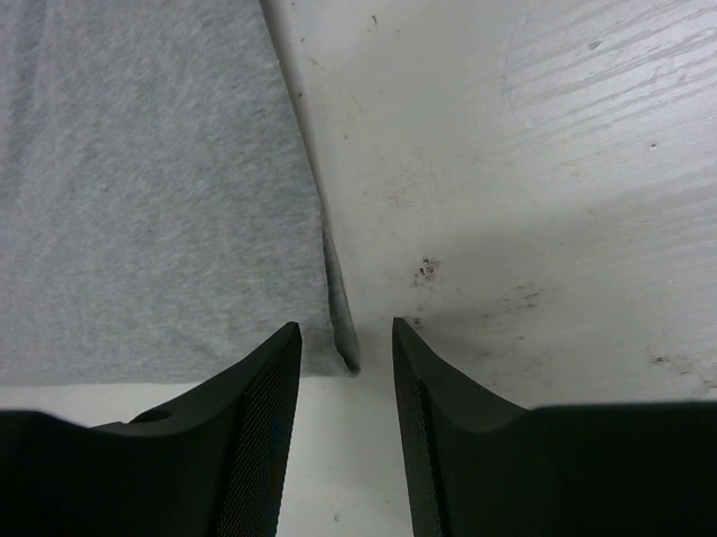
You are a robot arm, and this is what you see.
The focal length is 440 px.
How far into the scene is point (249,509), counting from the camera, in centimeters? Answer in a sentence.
The distance between the lens and point (249,509) is 8.1 centimeters.
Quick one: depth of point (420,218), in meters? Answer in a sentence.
From the viewpoint of this photo, point (420,218) is 0.141 meters away.
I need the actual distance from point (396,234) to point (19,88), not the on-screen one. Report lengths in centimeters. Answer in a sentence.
The straight-line distance between point (396,234) and point (19,88) is 24.0 centimeters.
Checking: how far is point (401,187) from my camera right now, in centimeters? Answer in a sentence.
From the lens, point (401,187) is about 14.2 centimeters away.
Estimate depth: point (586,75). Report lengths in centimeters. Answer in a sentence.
Looking through the camera, point (586,75) is about 11.1 centimeters away.
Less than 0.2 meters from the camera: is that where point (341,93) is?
Yes.
